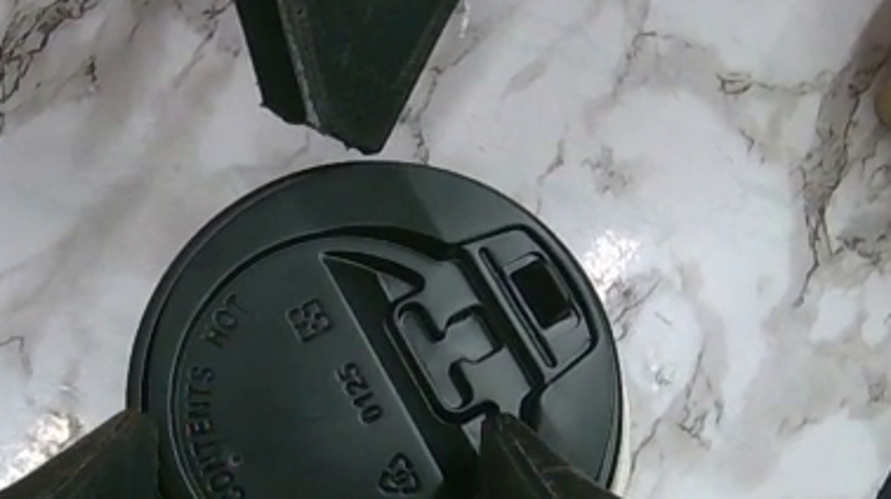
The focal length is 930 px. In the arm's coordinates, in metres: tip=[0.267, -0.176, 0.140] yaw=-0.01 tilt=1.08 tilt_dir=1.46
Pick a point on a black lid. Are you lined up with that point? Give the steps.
Black lid: pixel (335, 335)
Going straight down, the gripper lands at: (312, 439)
Offset right in the image ≈ 0.004 m
Offset up in the image ≈ 0.018 m
Image right, in the arm's axes = (cos(yaw), sin(yaw)) = (cos(-0.01), sin(-0.01)) = (1.000, -0.010)
Image up, in the arm's axes = (-sin(yaw), cos(yaw)) = (0.010, 1.000)
Move = offset right * image right + offset up * image up = 0.004 * (1.000, -0.010) + 0.018 * (0.010, 1.000) = (0.004, 0.018) m
Target = tip + move = (0.267, -0.176) + (0.004, 0.018) = (0.271, -0.158) m
Length of the move = sqrt(0.004^2 + 0.018^2) = 0.018 m
Lined up (within 0.02 m)? 0.018 < 0.02, so yes
